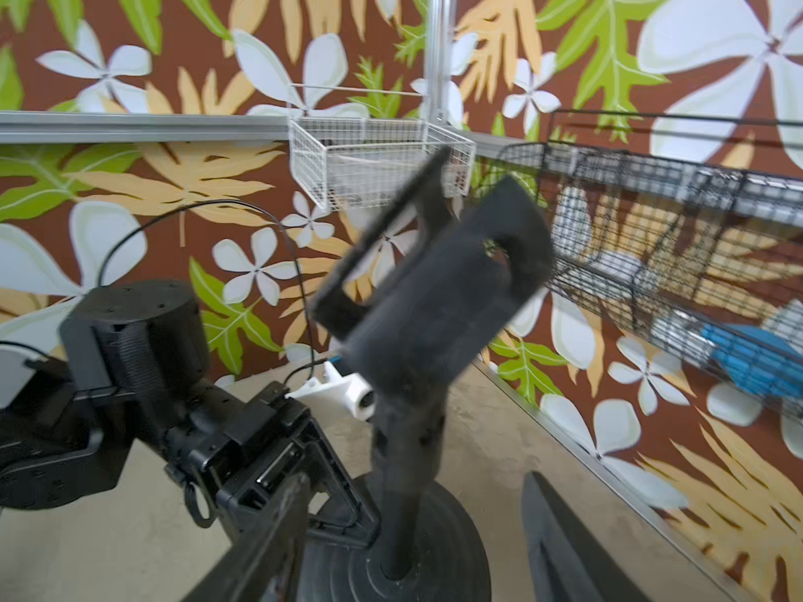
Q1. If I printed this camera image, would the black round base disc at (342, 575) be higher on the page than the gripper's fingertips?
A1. No.

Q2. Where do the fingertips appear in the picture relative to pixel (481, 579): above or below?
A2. The fingertips appear above pixel (481, 579) in the picture.

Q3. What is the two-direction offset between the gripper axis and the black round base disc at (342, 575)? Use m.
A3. To center the black round base disc at (342, 575) on the tool axis, the gripper moves 0.039 metres to the left and 0.120 metres down.

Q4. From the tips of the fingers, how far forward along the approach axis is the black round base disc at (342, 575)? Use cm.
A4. 4.0 centimetres ahead.

